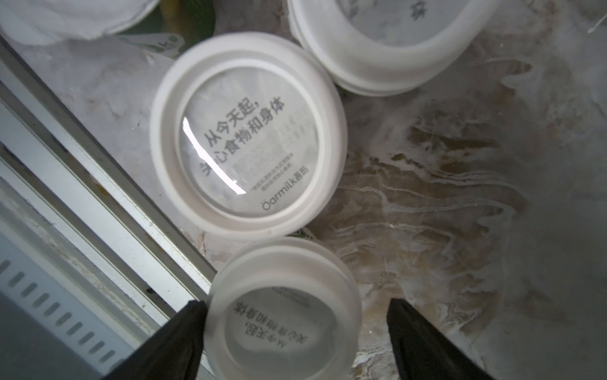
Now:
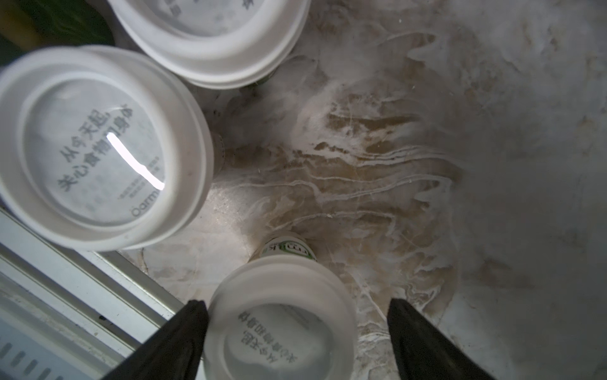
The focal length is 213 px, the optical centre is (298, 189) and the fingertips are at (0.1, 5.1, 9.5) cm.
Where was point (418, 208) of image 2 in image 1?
[477, 232]
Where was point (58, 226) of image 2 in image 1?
[201, 211]
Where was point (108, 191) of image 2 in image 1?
[243, 180]
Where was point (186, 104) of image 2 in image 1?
[338, 106]
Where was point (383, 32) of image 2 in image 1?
[482, 53]
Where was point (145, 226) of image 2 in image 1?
[289, 225]
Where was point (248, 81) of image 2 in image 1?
[387, 93]
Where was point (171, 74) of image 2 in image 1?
[326, 72]
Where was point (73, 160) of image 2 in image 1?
[215, 145]
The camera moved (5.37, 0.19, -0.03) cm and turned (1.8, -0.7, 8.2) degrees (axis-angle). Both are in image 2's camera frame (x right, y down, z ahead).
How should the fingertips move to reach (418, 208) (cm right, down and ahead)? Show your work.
In image 1: (477, 232)
Lens distortion: small
Corrected for the turn = (477, 232) rotated by (-1.8, 0.7, -8.2) degrees = (487, 213)
Shift in x = 487 - 418 = 69 px
Pixels from centre = 487 - 298 = 189 px
Depth = (focal length * move right - pixels from centre * move ahead) / shift = (213 * 5.37 - 189 * (-0.03)) / 69 = (1143.81 - (-5.67)) / 69 = 1149.48 / 69 = 16.7 cm
Right of the camera = (x - centre x) * depth / focal length = (418 - 298) * 16.7 / 213 = 9.4 cm
Down from the camera = (y - centre y) * depth / focal length = (208 - 189) * 16.7 / 213 = 1.5 cm
Offset = (right, down, depth) - fingertips = (9.4, 1.5, 16.7) - (0.1, 5.1, 9.5) = (9.3, -3.6, 7.2) cm
If I closed now, would that point be between the fingertips? no
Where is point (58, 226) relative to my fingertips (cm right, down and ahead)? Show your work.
In image 1: (201, 211)
Lens distortion: small
Corrected for the turn = (201, 211) rotated by (-1.8, 0.7, -8.2) degrees = (208, 231)
Shift in x = 208 - 58 = 150 px
Pixels from centre = 208 - 298 = -90 px
Depth = (focal length * move right - pixels from centre * move ahead) / shift = (213 * 5.37 - (-90) * (-0.03)) / 150 = (1143.81 - 2.7) / 150 = 1141.11 / 150 = 7.6 cm
Right of the camera = (x - centre x) * depth / focal length = (58 - 298) * 7.6 / 213 = -8.6 cm
Down from the camera = (y - centre y) * depth / focal length = (226 - 189) * 7.6 / 213 = 1.3 cm
Offset = (right, down, depth) - fingertips = (-8.6, 1.3, 7.6) - (0.1, 5.1, 9.5) = (-8.7, -3.8, -1.9) cm
If I closed now, would that point be between the fingertips? no
